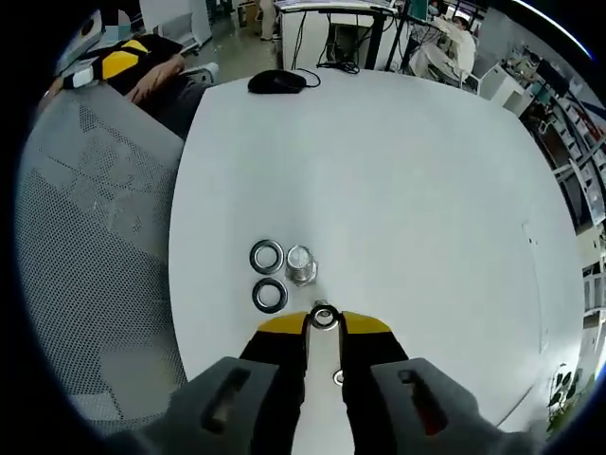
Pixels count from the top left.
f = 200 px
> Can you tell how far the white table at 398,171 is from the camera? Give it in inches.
10 inches
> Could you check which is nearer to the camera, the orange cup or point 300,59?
I don't see the orange cup anywhere in the frame.
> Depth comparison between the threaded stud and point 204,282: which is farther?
point 204,282
